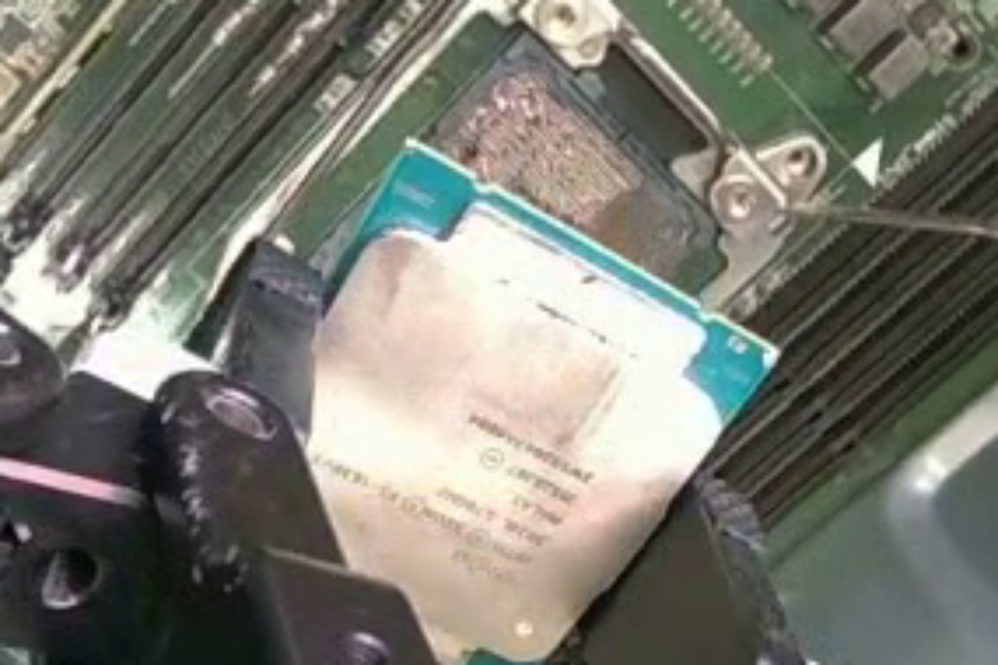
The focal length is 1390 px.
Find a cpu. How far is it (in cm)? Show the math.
Location: (516, 463)
Edges: (316, 330), (649, 530)
Size in pixels = √((649 − 316)² + (530 − 330)²) = 388 px
Physical size ≈ 4.3 cm
Depth = focal length × physical size / size in pixels = 1390 × 4.3 / 388 = 15.4 cm
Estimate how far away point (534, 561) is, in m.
0.154
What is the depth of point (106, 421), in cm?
11.6
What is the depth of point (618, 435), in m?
0.147
